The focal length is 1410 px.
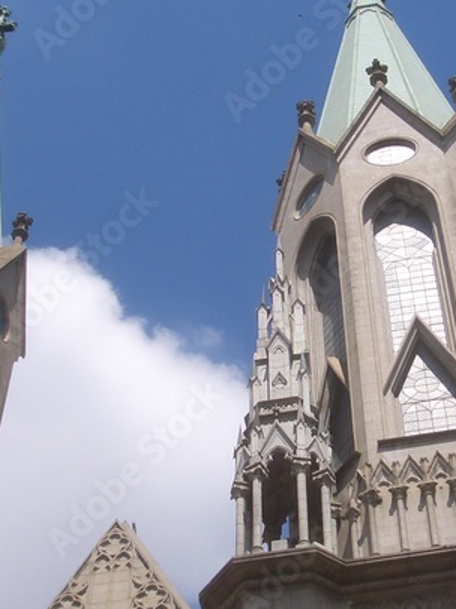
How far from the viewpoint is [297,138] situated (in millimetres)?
27969

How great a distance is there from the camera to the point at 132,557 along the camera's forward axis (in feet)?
69.3

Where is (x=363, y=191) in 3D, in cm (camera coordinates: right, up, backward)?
(237, 198, -2458)

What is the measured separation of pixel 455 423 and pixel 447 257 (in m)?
3.76

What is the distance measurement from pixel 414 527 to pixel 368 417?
8.05 feet

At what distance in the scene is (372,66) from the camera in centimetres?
2845

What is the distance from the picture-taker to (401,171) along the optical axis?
81.7 ft

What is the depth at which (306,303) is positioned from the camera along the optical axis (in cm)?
2354

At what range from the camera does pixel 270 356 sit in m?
20.3

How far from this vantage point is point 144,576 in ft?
68.0

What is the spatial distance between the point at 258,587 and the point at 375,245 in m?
8.88

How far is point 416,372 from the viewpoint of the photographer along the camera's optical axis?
2079 cm

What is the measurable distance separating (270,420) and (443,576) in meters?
3.57

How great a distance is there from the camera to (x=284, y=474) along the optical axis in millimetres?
18293

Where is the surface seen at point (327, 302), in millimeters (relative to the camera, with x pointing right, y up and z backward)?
(1686, 38, -23812)

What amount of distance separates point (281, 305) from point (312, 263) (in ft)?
11.2

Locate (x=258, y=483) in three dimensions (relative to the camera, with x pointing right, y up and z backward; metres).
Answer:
(0.39, -2.28, -18.02)
